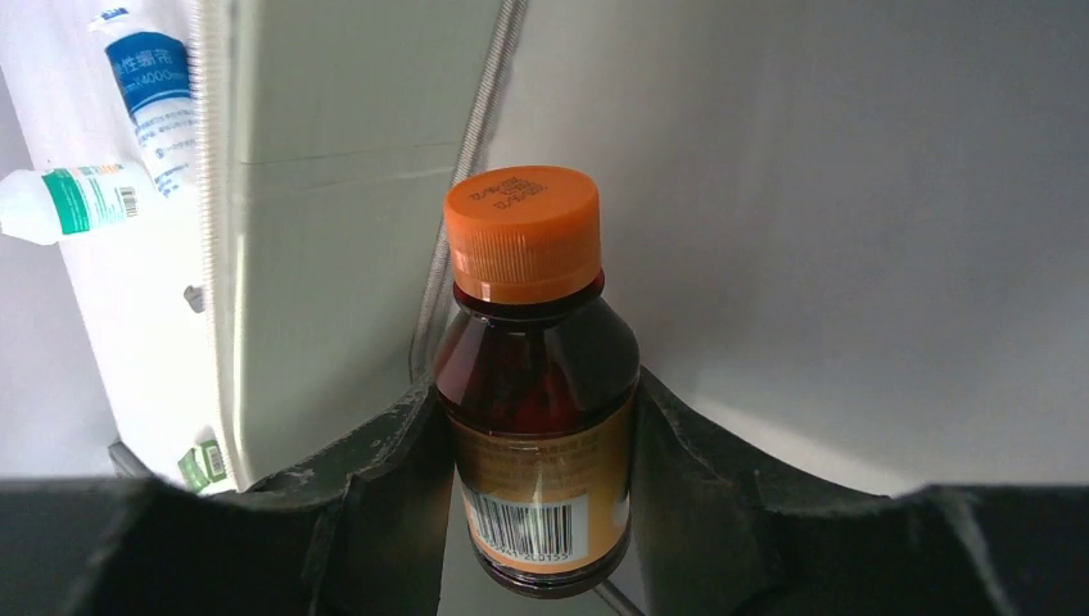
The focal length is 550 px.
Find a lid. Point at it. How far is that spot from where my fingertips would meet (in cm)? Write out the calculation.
Where the fingertips would meet: pixel (542, 372), depth ~ 14.9 cm
Lid: pixel (519, 211), depth ~ 9.4 cm
Forward = object depth - fingertip depth = 9.4 - 14.9 = -5.5 cm
Right of the fingertips ~ -0.3 cm
Down from the fingertips ~ -3.4 cm
Total distance = sqrt(forward**2 + right**2 + down**2) = sqrt((-5.5)**2 + (-0.3)**2 + (-3.4)**2) = 6.5 cm
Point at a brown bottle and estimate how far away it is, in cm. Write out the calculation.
Pixel: (534, 371)
Edge pixels: (435, 382), (636, 382)
Size in pixels = 636 - 435 = 201 px
Physical size ~ 4.0 cm
Distance from the camera = focal length * physical size / size in pixels = 550 * 4.0 / 201 = 10.9 cm
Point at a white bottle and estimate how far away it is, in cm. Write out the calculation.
Pixel: (58, 202)
Edge pixels: (76, 166), (81, 233)
Size in pixels = sqrt((81 - 76)**2 + (233 - 166)**2) = 67 px
Physical size ~ 4.1 cm
Distance from the camera = focal length * physical size / size in pixels = 550 * 4.1 / 67 = 33.7 cm
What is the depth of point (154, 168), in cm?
27.3
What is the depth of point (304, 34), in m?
0.111
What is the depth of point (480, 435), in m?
0.107
